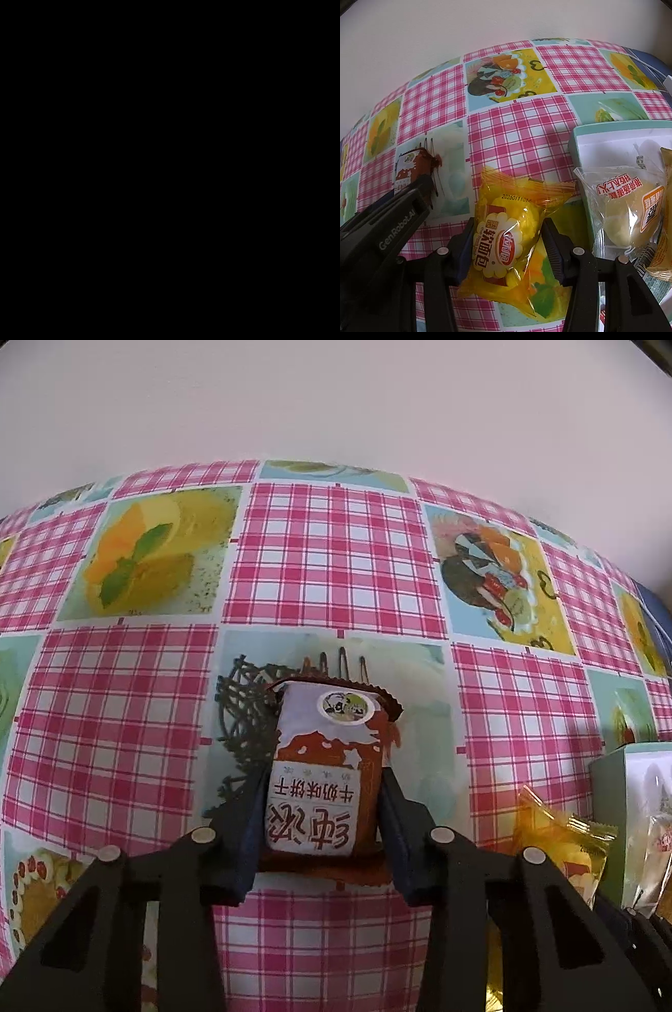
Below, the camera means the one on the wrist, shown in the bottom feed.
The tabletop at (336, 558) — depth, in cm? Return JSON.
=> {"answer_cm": 17.7}
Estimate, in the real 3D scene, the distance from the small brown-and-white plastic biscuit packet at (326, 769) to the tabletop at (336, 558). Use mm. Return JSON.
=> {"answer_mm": 128}
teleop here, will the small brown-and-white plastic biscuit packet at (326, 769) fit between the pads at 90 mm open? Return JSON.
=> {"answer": true}
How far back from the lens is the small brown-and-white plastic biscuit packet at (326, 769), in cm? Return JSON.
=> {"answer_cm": 10.6}
